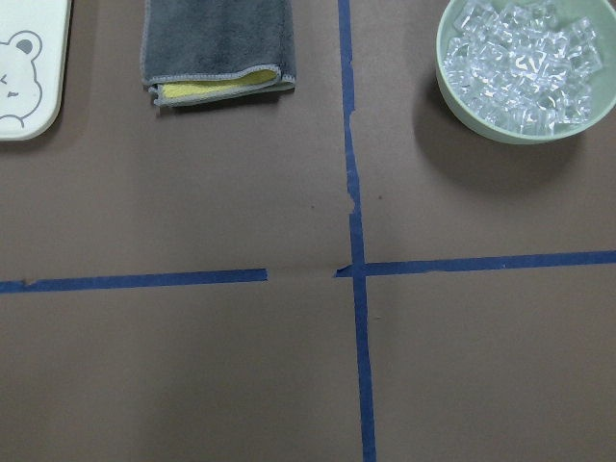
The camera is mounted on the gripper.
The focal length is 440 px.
From the lens, the spot at [599, 141] is about 0.36 metres away.
The depth of the spot at [344, 51] is 0.38 metres.
The z-distance from the camera to the spot at [307, 278] is 0.35 metres.
The camera sees the spot at [548, 157] at a depth of 0.36 metres.
